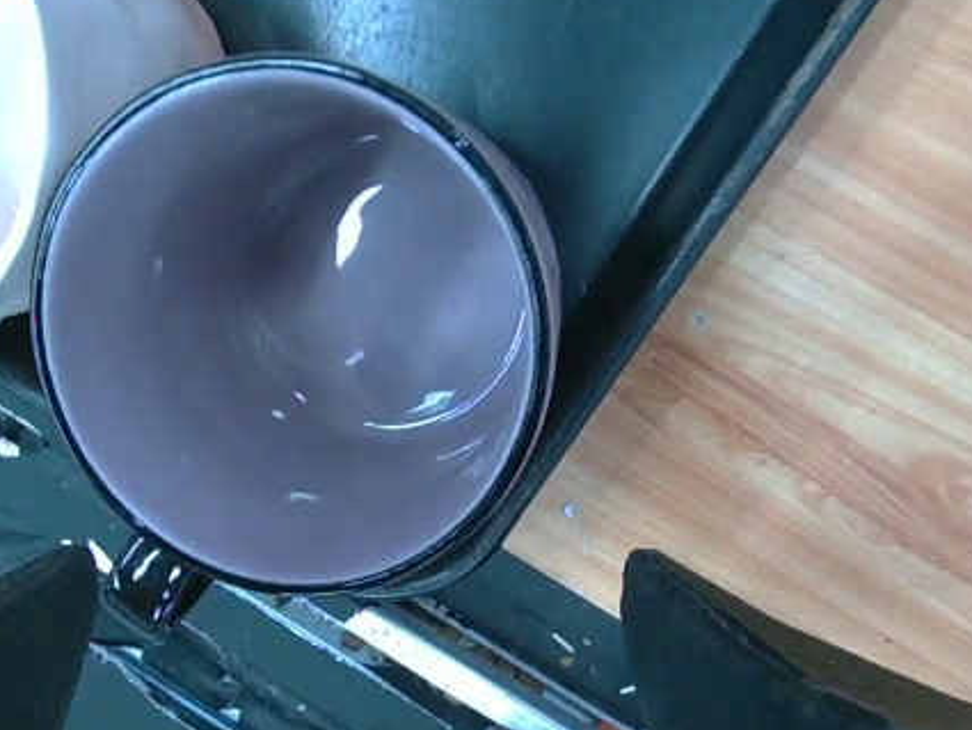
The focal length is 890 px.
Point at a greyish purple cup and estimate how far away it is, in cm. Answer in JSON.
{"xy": [296, 273], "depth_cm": 21.7}
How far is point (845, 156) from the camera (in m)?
0.194
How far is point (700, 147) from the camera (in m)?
0.195
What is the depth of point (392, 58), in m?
0.208
